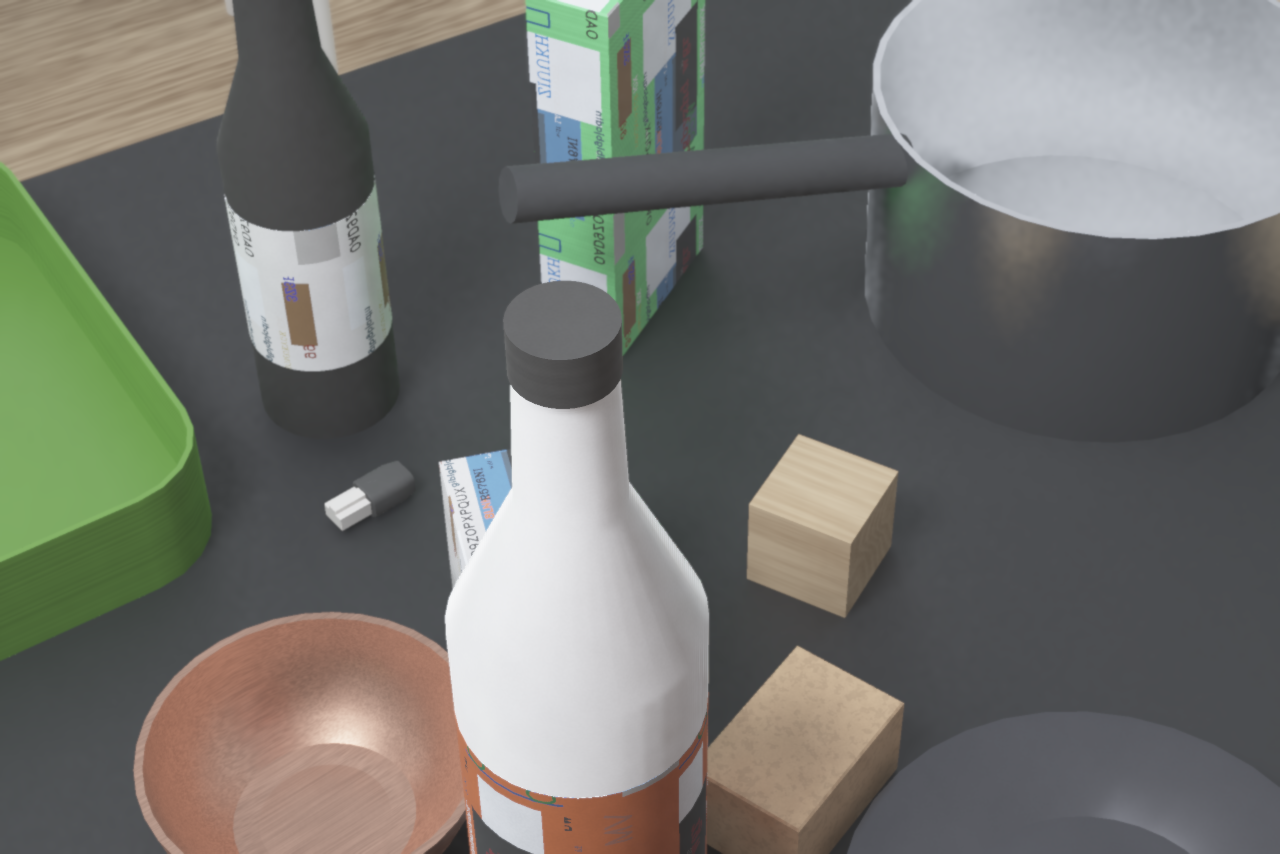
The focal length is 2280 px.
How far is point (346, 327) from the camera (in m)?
0.932
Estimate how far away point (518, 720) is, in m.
0.635
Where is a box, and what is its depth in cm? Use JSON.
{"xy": [800, 760], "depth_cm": 79.9}
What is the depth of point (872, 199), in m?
0.983
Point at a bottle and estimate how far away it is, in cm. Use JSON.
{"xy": [577, 618], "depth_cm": 61.8}
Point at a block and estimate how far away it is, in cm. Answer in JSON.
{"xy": [821, 525], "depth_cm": 87.4}
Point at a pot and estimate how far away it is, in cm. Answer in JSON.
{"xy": [1053, 151], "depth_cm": 109.5}
